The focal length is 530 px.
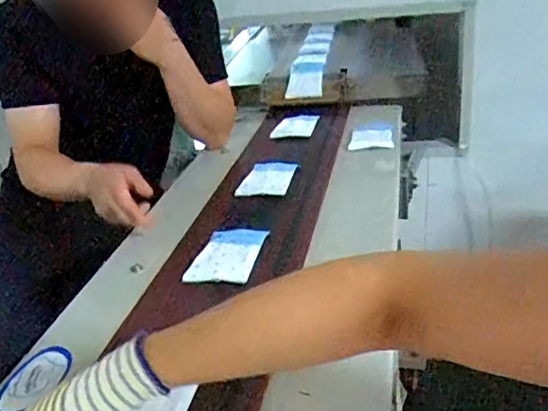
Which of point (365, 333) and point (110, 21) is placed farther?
point (110, 21)

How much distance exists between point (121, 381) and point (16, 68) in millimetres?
931

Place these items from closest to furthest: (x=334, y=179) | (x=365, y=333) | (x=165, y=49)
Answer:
(x=365, y=333)
(x=165, y=49)
(x=334, y=179)

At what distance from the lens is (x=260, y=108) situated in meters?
1.274

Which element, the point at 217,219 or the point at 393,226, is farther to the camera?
the point at 393,226

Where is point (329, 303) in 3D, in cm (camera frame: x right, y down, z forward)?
(3.9, 7.0, 38.0)

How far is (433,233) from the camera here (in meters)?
1.463

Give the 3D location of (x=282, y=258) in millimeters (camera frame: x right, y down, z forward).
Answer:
(16, 98, 989)

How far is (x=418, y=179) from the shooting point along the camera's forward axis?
4.165 ft

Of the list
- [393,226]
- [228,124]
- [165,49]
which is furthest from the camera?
[393,226]

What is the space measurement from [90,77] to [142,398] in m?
0.889

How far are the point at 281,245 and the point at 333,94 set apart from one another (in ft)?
1.470

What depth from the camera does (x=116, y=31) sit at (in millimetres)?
1012

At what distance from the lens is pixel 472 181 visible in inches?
50.71

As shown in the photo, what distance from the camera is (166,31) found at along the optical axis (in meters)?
0.911

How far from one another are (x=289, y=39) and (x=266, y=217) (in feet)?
3.153

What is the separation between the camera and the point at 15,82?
111.6cm

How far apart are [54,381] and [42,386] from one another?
0.013m

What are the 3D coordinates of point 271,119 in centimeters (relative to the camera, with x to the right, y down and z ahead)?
(-0.6, -21.5, 134.3)

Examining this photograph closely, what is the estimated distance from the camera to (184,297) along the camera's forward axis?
0.698 metres

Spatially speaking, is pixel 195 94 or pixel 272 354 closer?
pixel 272 354

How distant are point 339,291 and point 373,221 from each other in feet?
3.357

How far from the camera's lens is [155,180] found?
1.343 meters
